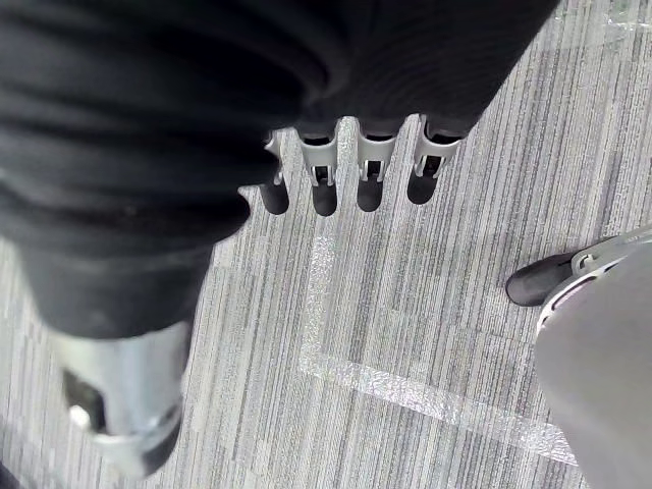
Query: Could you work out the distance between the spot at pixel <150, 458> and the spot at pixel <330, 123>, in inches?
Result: approx. 4.1 inches
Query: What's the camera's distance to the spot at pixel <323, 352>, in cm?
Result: approx. 64.0 centimeters
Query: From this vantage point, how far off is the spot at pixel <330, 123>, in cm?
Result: approx. 9.9 centimeters
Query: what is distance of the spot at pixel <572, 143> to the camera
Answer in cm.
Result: approx. 48.2 centimeters
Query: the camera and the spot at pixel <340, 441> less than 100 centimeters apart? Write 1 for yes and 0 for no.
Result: 1
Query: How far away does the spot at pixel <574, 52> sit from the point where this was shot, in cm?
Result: approx. 48.3 centimeters
